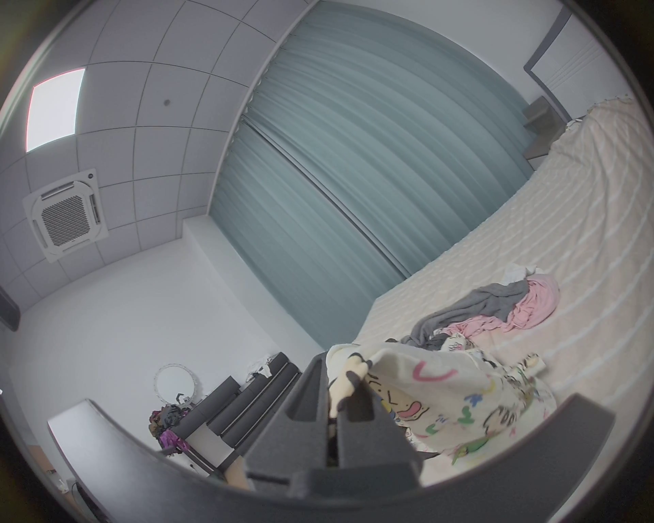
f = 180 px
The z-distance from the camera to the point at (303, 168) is 152 cm.
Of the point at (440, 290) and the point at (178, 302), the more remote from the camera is the point at (178, 302).
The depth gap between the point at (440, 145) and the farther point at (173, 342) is 59 cm.
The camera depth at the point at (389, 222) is 134 cm.
